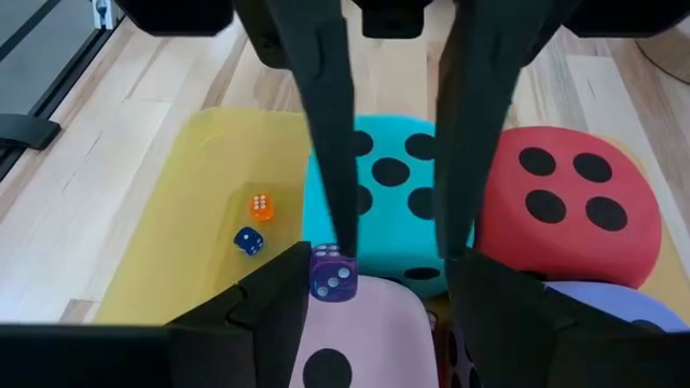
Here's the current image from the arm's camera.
Compared with the small purple die at [248, 237], does the pink die at [368, 343] have more room between it and the photo's top edge? yes
To drag a cursor across this photo from the small purple die at [248, 237] to the pink die at [368, 343], which way would you move the mouse, right or left? right
Flicking between left and right images of a stereo camera here, which would appear to jump more: the tiny purple die at [331, 267] or the small purple die at [248, 237]? the tiny purple die
Listing the pink die at [368, 343] and the small purple die at [248, 237] by position from left to right, someone accidentally reversed the order. Which ended up last, the pink die at [368, 343] or the small purple die at [248, 237]? the small purple die
